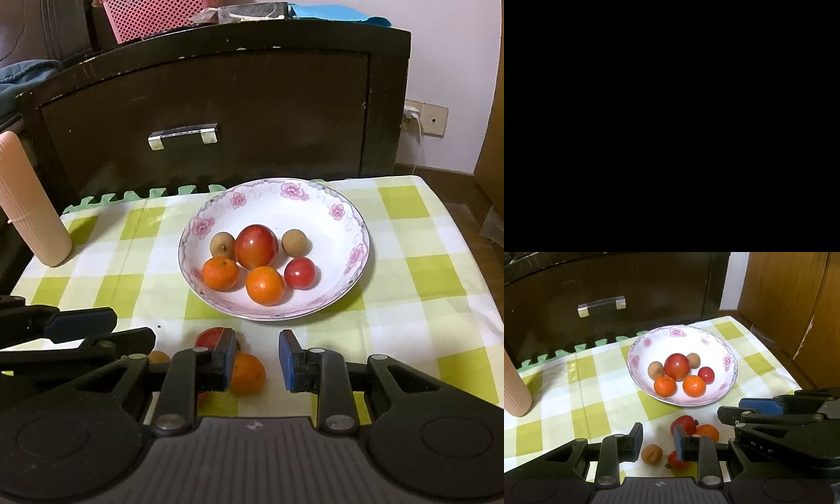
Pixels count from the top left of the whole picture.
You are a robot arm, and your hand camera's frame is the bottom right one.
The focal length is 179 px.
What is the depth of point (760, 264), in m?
0.614
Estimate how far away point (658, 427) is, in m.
0.250
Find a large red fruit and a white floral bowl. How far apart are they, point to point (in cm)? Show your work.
Large red fruit: at (676, 366), depth ≈ 26.8 cm
White floral bowl: at (634, 352), depth ≈ 30.2 cm
Difference across the image ≈ 7.5 cm
Depth difference = 30.2 − 26.8 = 3.4 cm
Straight-line distance = √(difference across the image² + depth difference²) = √(7.5² + 3.4²) = 8.2 cm
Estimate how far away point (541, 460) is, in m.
0.065
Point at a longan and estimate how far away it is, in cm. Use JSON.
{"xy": [651, 454], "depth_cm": 20.6}
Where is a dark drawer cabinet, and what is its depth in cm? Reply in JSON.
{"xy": [601, 285], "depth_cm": 27.7}
